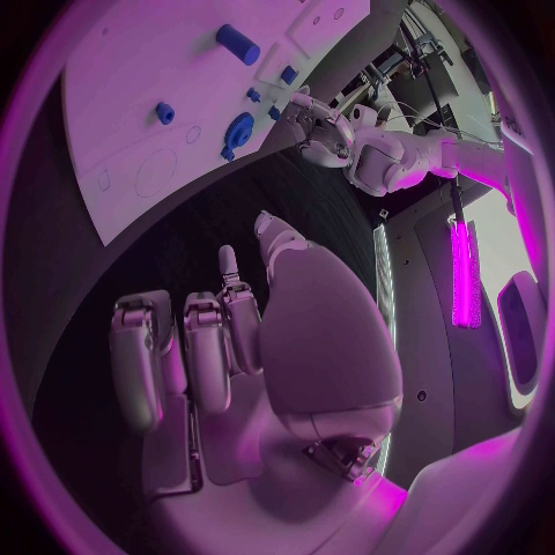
<question>Checking: how far is the spot at (261,113) from my camera right now? Tell me briefly.</question>
<answer>Its depth is about 242 mm.</answer>
<question>Checking: how far is the spot at (167,133) from my camera right now? Tell me briefly.</question>
<answer>Its depth is about 119 mm.</answer>
<question>Checking: how far is the spot at (170,168) from my camera right now? Tell me briefly.</question>
<answer>Its depth is about 165 mm.</answer>
<question>Checking: how far is the spot at (214,167) from my camera right now? Tell me briefly.</question>
<answer>Its depth is about 268 mm.</answer>
<question>Checking: how far is the spot at (190,132) from my camera right now? Tell me briefly.</question>
<answer>Its depth is about 148 mm.</answer>
<question>Checking: how far is the spot at (198,162) from my camera right now? Tell me briefly.</question>
<answer>Its depth is about 212 mm.</answer>
